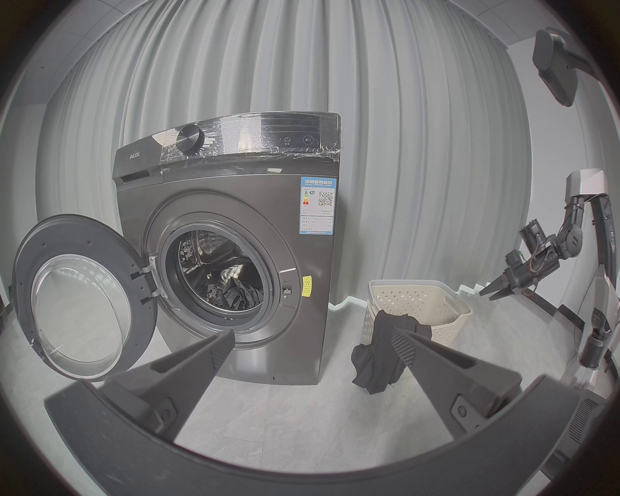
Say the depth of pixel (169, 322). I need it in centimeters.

42.4cm.

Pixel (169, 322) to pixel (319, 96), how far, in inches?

45.0in.

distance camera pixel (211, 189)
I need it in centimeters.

30.0cm.

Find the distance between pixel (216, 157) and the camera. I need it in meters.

0.274m.

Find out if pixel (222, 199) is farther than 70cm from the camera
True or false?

False.

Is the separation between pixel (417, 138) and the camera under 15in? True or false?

False.

